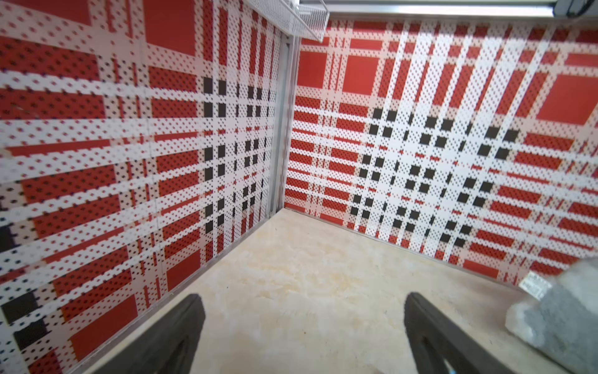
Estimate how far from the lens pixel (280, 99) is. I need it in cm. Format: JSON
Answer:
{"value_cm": 51.4}
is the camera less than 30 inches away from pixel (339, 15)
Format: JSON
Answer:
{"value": true}
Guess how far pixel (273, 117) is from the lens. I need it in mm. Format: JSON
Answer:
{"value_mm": 524}
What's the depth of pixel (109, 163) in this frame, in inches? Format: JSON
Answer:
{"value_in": 9.0}
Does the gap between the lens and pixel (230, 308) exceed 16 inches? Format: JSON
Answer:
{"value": false}
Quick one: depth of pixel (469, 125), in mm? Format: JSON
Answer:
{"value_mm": 424}
